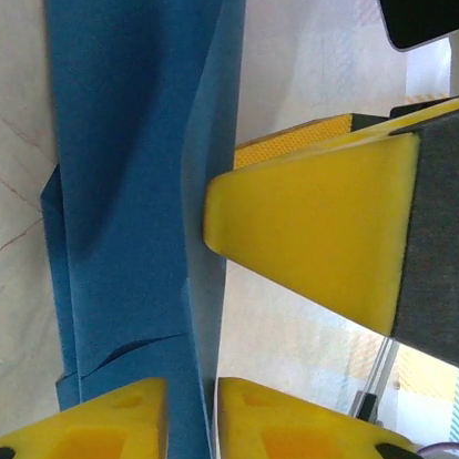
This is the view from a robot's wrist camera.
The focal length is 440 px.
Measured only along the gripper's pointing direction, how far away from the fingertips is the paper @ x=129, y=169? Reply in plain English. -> 3.5 centimeters along the approach axis.
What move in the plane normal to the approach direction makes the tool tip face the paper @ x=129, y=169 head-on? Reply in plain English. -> That's 1.5 centimeters to the left and 4.1 centimeters up.
